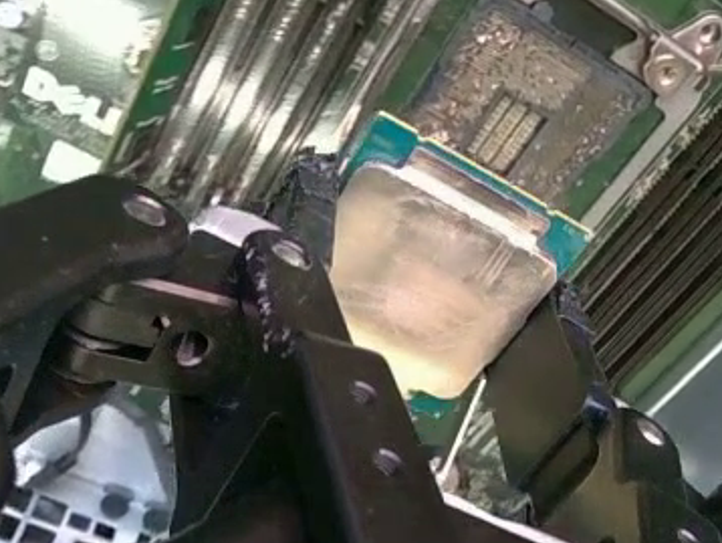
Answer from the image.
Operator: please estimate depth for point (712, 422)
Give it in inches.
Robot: ~8.9 inches.
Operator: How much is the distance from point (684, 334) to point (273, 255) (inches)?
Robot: ~6.8 inches.
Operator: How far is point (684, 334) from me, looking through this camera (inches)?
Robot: ~9.5 inches.
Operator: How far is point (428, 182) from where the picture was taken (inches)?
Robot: ~5.4 inches.
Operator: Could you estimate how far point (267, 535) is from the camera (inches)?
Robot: ~2.8 inches.
